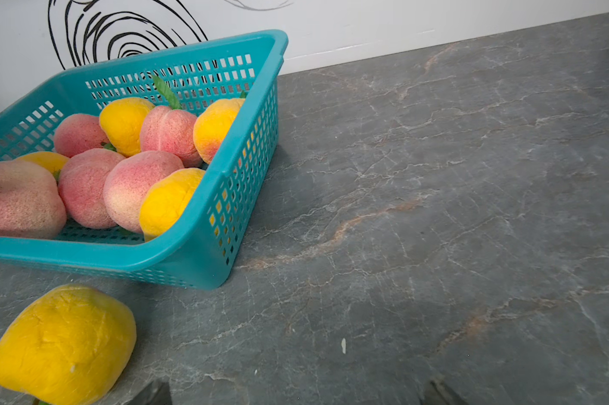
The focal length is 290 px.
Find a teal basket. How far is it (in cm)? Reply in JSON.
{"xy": [209, 72], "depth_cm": 33.8}
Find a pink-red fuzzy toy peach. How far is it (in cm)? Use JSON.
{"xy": [129, 182], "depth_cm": 25.2}
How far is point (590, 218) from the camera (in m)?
0.210
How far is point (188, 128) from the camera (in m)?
0.314
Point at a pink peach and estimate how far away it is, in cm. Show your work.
Location: (83, 175)
Edges: (83, 225), (94, 148)
Size in the image = sqrt((94 - 83)^2 + (225 - 148)^2) = 78 px
True size ≈ 7.6 cm
Depth = focal length * true size / size in the image = 290 * 7.6 / 78 = 28.3 cm
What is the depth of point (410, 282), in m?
0.212
